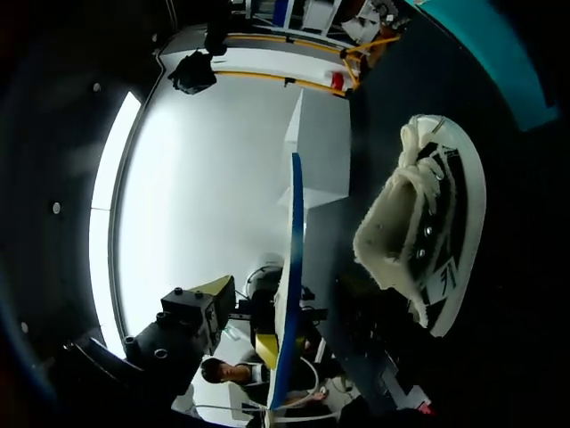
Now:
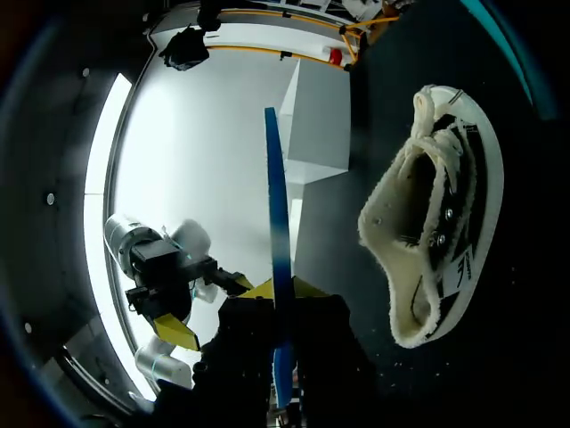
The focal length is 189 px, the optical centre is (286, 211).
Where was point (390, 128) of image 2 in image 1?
[385, 155]
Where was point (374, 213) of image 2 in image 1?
[367, 235]
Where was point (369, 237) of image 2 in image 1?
[362, 255]
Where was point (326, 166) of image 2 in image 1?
[328, 191]
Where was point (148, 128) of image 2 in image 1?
[156, 149]
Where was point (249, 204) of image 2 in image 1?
[255, 228]
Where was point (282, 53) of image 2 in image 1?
[286, 80]
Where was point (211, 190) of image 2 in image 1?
[218, 213]
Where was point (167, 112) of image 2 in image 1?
[175, 135]
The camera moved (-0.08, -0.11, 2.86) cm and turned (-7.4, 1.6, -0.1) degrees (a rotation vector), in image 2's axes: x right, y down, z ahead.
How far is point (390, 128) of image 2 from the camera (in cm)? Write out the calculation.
Same point in image 1: (385, 155)
Lens distortion: too large to triangulate
Depth ≈ 25.2 cm
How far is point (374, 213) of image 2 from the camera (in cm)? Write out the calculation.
Same point in image 1: (367, 235)
Lens distortion: too large to triangulate
Depth ≈ 15.5 cm
